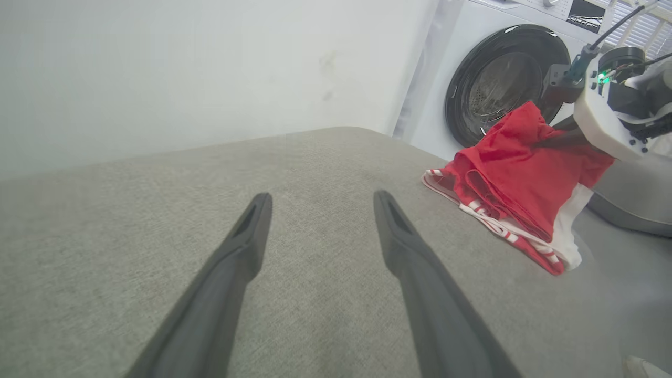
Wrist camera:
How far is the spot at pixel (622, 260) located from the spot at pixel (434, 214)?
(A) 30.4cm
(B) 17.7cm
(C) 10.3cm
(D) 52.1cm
(A) 30.4cm

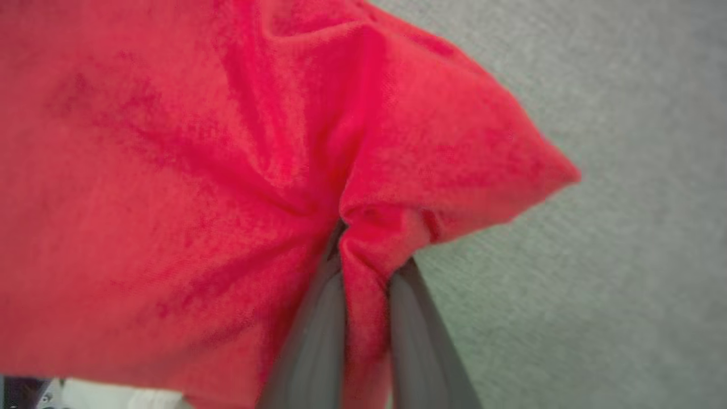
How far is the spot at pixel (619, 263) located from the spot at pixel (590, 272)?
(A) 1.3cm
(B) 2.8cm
(A) 1.3cm

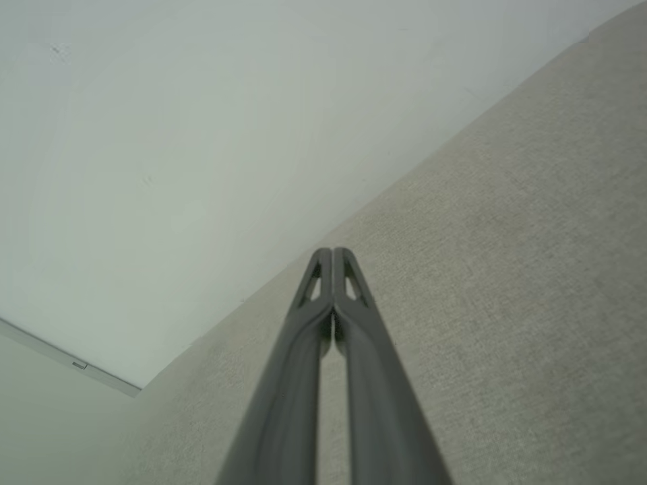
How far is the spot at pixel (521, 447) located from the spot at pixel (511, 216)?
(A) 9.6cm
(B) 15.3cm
(B) 15.3cm

